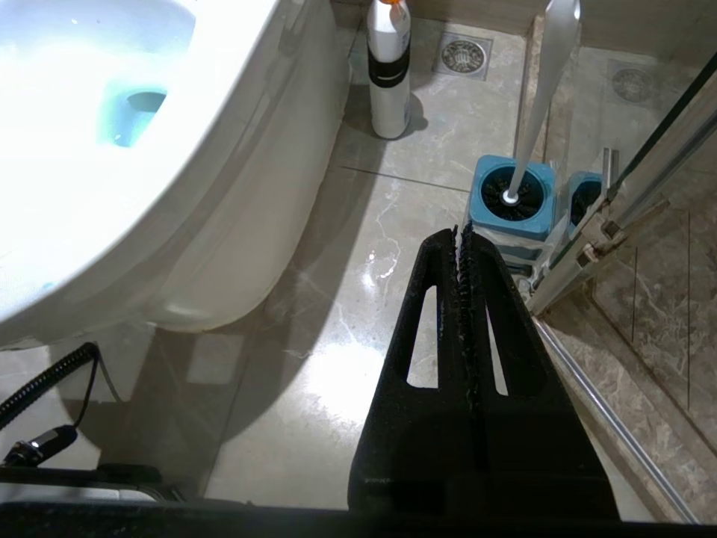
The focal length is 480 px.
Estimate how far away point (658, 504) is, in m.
0.606
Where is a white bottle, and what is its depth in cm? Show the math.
Location: (391, 49)
Edges: (368, 69), (408, 69)
Size in pixels = 408 - 368 = 40 px
Actual size ≈ 5.7 cm
Depth = focal length · actual size / size in pixels = 480 · 5.7 / 40 = 68.4 cm
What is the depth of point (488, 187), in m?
0.616
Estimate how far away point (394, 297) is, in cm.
72.6
